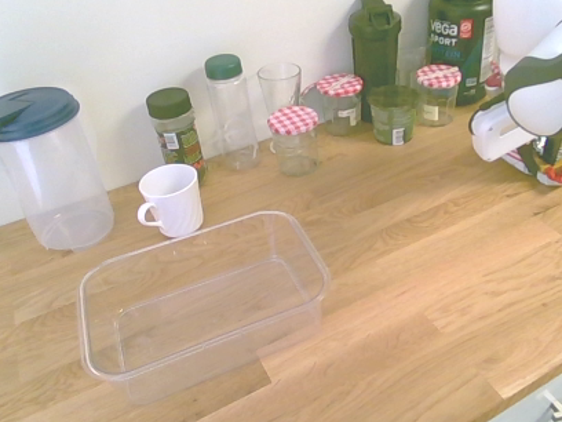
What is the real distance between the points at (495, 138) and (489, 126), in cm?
2.7
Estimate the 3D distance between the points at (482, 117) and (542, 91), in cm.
18.7
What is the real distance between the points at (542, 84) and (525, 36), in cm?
11.3
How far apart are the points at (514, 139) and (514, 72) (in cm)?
20.4
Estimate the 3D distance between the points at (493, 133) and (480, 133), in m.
0.018
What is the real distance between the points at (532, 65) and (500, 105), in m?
0.179
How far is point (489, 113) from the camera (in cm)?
73.2
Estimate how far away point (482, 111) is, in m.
0.723
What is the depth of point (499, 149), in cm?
76.5
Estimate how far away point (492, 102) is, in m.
0.723
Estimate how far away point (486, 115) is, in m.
0.732
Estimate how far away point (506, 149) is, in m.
0.770
